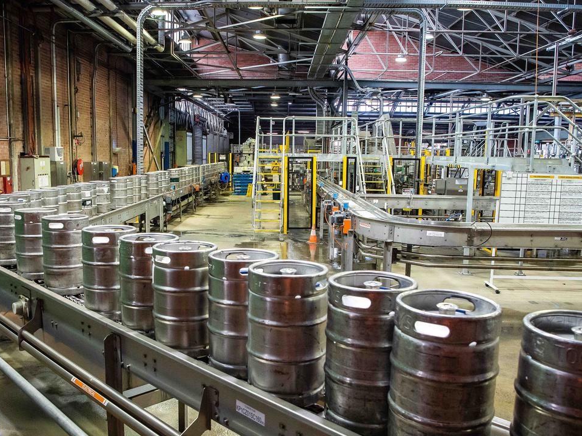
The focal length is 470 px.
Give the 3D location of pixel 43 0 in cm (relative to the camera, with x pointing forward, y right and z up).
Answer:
(1015, -551, 485)

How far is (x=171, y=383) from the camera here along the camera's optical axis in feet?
8.38

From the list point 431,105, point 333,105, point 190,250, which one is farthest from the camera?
point 431,105

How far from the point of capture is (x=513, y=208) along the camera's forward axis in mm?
7115

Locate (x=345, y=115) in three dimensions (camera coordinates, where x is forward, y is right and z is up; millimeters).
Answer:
(15513, 1749, 3330)

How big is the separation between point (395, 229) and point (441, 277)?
11.8ft

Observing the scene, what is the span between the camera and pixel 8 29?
31.2ft

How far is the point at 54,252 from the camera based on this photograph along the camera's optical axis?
139 inches

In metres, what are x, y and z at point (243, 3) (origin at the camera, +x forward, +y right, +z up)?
(9.18, -0.94, 4.21)

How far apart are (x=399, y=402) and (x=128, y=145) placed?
689 inches

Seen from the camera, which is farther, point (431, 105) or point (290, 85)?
point (431, 105)

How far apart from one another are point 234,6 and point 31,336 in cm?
799

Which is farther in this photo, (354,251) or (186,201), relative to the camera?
(186,201)

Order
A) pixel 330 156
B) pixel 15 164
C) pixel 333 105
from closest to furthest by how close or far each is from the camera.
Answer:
pixel 15 164
pixel 330 156
pixel 333 105

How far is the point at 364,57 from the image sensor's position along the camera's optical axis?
72.5 feet

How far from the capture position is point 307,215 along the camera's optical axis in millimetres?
15560

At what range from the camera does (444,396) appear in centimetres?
169

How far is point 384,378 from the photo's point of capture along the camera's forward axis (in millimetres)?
1962

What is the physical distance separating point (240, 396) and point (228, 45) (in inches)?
629

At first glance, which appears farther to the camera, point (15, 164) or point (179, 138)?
point (179, 138)

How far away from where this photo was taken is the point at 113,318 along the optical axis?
3.25 meters

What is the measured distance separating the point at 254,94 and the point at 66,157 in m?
12.5

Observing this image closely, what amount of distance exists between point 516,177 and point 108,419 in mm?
6272
